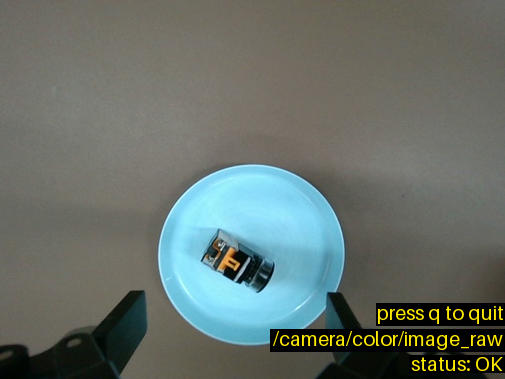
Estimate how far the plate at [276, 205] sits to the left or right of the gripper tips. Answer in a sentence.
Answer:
Compared with the fingertips, the plate at [276, 205] sits off to the side by 3.2 centimeters to the right.
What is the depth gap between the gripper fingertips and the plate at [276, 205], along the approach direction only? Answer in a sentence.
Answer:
Along the gripper's pointing direction, the plate at [276, 205] lies ahead of the fingertips by 15.4 centimeters.
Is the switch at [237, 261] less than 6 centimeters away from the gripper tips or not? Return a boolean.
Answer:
False
